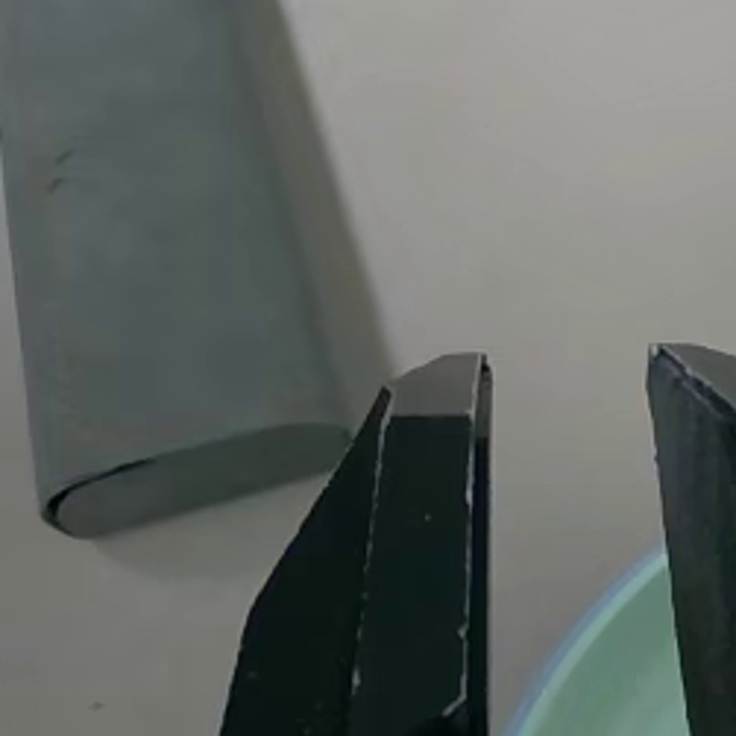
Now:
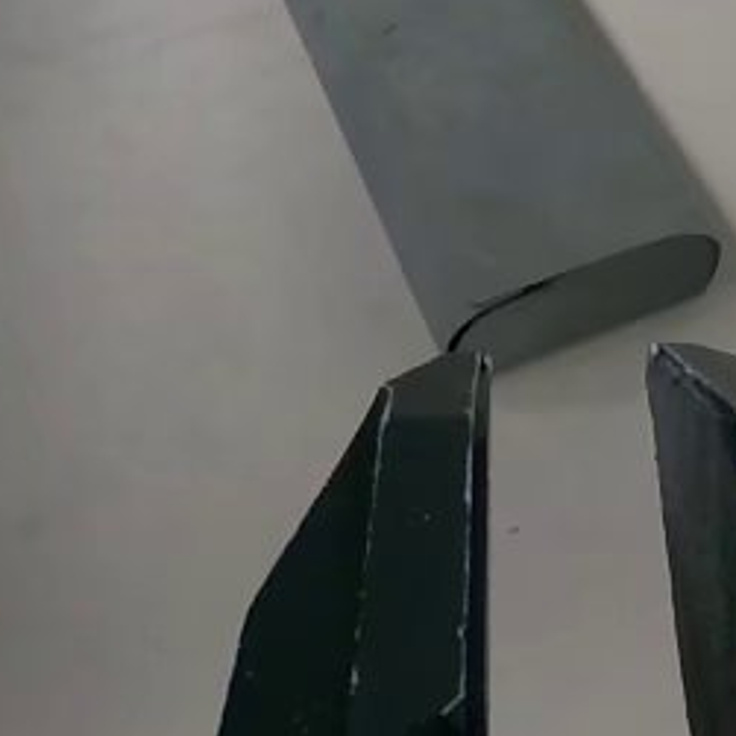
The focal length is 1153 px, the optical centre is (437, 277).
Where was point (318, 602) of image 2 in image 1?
on the gripper
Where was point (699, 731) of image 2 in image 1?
on the gripper
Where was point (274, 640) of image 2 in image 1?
on the gripper
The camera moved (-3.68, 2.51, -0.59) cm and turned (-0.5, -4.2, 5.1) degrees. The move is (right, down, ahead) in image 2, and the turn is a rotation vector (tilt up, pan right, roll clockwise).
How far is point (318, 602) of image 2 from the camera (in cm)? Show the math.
Same point in image 1: it moves with the camera, so can't triangulate
Estimated depth ≈ 5.5 cm
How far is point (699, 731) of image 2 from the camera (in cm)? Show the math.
Same point in image 1: it moves with the camera, so can't triangulate
Estimated depth ≈ 7.0 cm
